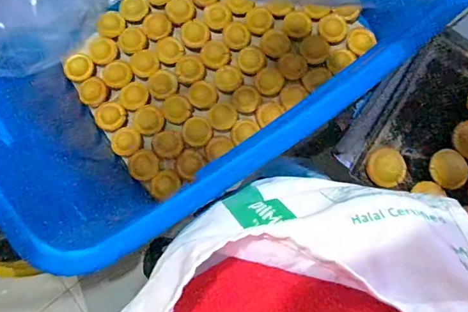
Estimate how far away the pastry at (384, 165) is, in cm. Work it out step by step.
Opposite edges: (386, 146), (386, 188)
Physical size: about 7.2 cm
Size in the image = 188 - 146 = 42 px
Focal length: about 410 px
Distance = focal length * physical size / size in the image = 410 * 7.2 / 42 = 70.3 cm
